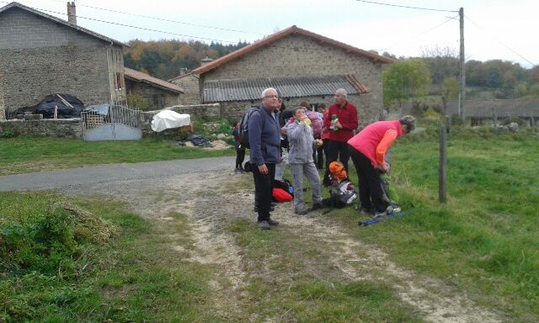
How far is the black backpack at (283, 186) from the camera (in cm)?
864.1
